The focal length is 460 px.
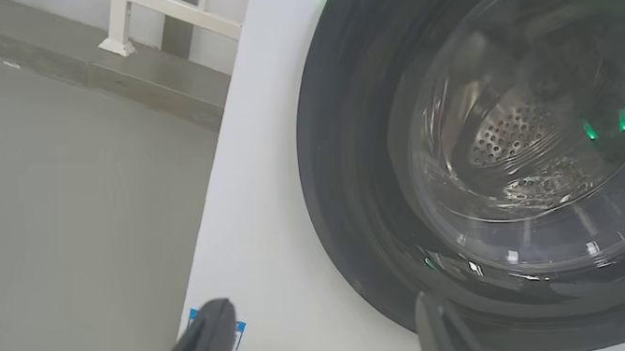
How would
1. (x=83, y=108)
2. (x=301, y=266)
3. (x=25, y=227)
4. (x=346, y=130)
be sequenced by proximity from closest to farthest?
(x=346, y=130) < (x=301, y=266) < (x=25, y=227) < (x=83, y=108)

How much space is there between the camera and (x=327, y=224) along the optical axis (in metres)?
0.412

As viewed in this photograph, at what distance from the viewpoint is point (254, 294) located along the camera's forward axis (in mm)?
492

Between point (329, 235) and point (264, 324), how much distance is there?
0.165m

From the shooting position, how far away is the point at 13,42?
3.667ft

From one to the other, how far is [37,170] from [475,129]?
0.751 m

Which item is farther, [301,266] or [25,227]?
[25,227]

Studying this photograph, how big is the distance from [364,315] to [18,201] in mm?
595

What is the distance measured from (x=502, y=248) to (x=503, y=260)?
0.043 feet

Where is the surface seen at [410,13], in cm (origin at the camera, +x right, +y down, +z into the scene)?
(7.1, -11.5, 34.2)

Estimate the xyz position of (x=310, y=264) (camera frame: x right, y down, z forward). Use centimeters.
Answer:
(-0.2, 9.3, 47.1)

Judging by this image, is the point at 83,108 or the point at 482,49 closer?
the point at 482,49

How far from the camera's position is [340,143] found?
1.242ft

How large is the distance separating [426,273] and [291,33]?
0.820 ft

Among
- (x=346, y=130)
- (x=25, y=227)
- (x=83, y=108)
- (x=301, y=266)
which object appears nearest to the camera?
(x=346, y=130)

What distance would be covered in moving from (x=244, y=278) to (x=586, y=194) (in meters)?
0.369

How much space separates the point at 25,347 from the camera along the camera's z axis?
54.7cm

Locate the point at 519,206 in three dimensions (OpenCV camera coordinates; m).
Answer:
(0.221, 0.034, 0.481)

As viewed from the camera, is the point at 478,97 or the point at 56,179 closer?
the point at 478,97

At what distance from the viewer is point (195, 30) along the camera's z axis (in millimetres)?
1134

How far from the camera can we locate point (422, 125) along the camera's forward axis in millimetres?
419

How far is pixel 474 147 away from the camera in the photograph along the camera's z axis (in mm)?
452

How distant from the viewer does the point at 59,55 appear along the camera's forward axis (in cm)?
112.7
